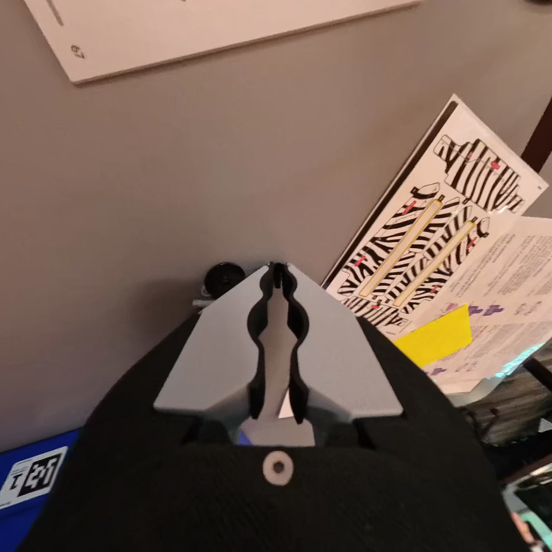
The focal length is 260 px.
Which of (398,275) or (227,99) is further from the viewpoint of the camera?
(398,275)

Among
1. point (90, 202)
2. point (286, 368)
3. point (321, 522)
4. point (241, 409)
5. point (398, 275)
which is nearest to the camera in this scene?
point (321, 522)

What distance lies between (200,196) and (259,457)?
0.11 meters

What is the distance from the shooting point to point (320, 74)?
0.348 ft

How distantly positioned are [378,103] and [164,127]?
0.09m

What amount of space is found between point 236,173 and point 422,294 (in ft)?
0.55

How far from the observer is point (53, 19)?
82 mm

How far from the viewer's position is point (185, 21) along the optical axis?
88mm

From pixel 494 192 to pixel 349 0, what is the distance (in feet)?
0.43

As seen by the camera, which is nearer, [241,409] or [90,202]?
[241,409]

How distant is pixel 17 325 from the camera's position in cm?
14.2

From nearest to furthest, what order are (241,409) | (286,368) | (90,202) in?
(241,409) → (90,202) → (286,368)

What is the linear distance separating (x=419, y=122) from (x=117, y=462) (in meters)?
0.17

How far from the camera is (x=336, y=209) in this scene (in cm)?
14.3

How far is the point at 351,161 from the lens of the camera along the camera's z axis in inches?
5.08

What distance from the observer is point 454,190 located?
0.15 meters

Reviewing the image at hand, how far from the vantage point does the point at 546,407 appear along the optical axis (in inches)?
121.14

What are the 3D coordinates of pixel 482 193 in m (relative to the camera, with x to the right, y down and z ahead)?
(0.124, -0.049, 0.156)

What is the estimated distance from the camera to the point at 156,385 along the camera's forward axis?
0.07m

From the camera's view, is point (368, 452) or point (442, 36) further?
point (442, 36)

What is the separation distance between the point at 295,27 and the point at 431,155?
8.7 centimetres

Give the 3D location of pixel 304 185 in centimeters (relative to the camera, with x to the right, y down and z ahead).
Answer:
(1.5, -4.4, 13.1)

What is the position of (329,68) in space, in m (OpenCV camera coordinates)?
(0.021, -0.080, 0.105)
